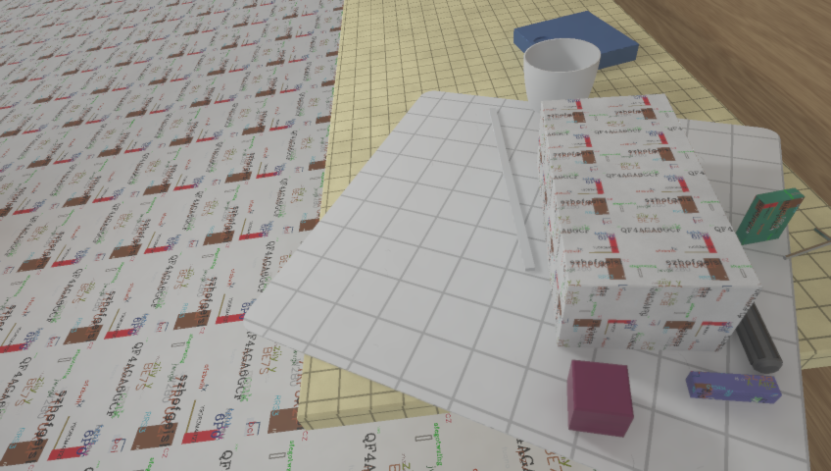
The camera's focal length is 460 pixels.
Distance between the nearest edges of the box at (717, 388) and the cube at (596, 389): 4.9 cm
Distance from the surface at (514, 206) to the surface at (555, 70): 26.3 cm
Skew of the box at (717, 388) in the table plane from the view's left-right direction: 8°
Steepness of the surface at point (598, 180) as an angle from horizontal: 0°
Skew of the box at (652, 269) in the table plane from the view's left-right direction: 84°
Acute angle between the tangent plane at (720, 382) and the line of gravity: 90°
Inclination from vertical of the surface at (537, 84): 6°
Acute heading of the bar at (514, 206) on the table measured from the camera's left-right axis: 90°
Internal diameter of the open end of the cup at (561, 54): 9.0 cm
